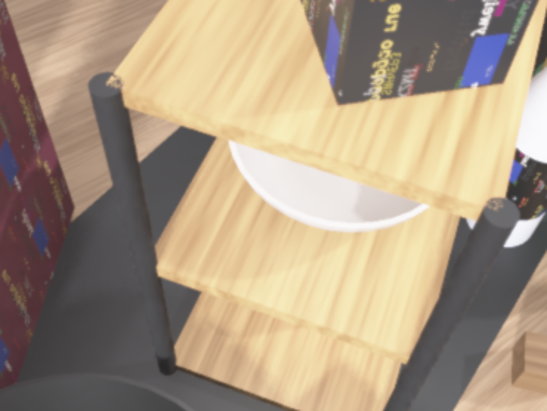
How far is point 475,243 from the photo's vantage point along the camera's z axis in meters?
0.26

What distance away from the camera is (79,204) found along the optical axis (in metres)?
0.59

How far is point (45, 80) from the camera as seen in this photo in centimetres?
66.9

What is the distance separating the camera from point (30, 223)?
1.621ft

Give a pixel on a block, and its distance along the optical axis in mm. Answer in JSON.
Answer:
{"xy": [540, 362], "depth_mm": 495}

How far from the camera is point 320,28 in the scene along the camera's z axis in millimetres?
280

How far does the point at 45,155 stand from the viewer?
506 mm

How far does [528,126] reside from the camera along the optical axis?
1.551ft
